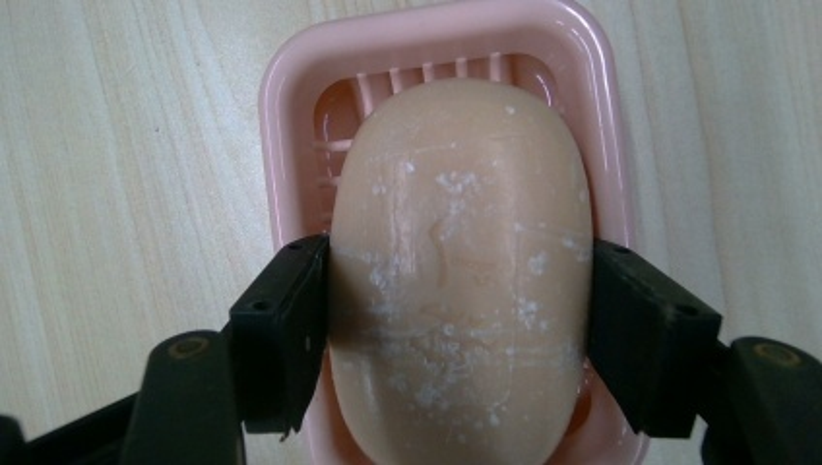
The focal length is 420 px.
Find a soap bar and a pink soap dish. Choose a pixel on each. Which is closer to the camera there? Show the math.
Soap bar: pixel (460, 227), depth ≈ 7.0 cm
Pink soap dish: pixel (530, 43), depth ≈ 9.8 cm
Compare the depths: 7.0 < 9.8
Closer to the camera: soap bar
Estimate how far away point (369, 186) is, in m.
0.075
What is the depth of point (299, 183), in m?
0.102
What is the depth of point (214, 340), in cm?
6.4
